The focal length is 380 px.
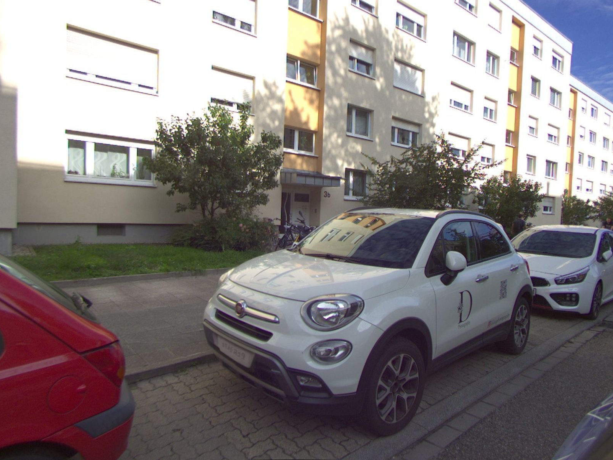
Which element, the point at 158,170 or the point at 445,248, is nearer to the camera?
the point at 445,248

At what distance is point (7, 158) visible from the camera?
755cm

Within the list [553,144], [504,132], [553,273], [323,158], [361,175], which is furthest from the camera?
[553,144]

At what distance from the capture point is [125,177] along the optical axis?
11.8m

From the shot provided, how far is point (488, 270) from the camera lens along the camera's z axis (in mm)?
3724

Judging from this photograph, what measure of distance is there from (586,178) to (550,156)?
17496mm

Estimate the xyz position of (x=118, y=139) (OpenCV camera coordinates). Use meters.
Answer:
(-5.67, -2.62, 11.27)

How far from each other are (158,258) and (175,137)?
313cm

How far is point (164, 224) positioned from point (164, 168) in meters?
2.63

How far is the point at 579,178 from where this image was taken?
137ft

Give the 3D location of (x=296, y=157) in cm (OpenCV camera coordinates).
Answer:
(-41, -286, 1562)

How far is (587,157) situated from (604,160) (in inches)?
234

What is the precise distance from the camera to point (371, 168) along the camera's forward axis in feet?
58.5

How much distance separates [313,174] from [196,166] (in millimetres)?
5033

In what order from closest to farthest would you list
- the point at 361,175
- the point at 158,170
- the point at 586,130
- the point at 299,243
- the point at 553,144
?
the point at 299,243 < the point at 158,170 < the point at 361,175 < the point at 553,144 < the point at 586,130

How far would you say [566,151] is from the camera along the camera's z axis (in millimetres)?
39234

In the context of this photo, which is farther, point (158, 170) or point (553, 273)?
point (158, 170)

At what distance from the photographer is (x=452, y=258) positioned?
10.5 feet

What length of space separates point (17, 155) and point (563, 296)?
12.1m

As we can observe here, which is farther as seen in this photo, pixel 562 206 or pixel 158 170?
pixel 562 206

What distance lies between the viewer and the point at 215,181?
927cm

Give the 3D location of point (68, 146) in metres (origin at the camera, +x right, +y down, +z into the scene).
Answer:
(-6.89, -2.33, 10.74)

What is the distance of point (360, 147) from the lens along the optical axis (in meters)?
17.3
